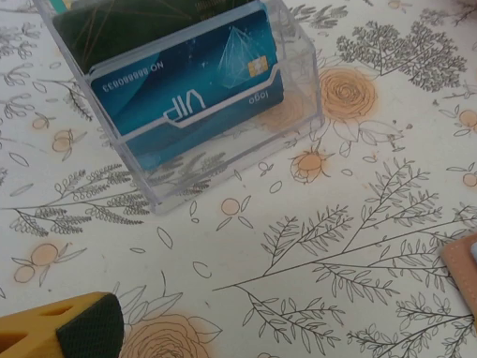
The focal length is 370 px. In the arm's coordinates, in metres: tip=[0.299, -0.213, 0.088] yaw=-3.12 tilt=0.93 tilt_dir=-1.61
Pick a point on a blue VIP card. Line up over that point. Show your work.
Blue VIP card: at (186, 78)
Where the gripper would land: (284, 334)
Error right in the image: about -0.049 m
Error up in the image: about 0.107 m
Image right, in the arm's axes = (cos(yaw), sin(yaw)) = (cos(-3.12), sin(-3.12)) = (-1.000, -0.022)
Image up, in the arm's axes = (-sin(yaw), cos(yaw)) = (0.022, -1.000)
Move = error right * image right + error up * image up = -0.049 * (-1.000, -0.022) + 0.107 * (0.022, -1.000) = (0.051, -0.106) m
Goal = tip + move = (0.299, -0.213) + (0.051, -0.106) = (0.350, -0.319) m
Distance to move = sqrt(0.051^2 + (-0.106)^2) = 0.118 m
Lined up before moving (within 0.02 m)? 0.118 >= 0.02, so no
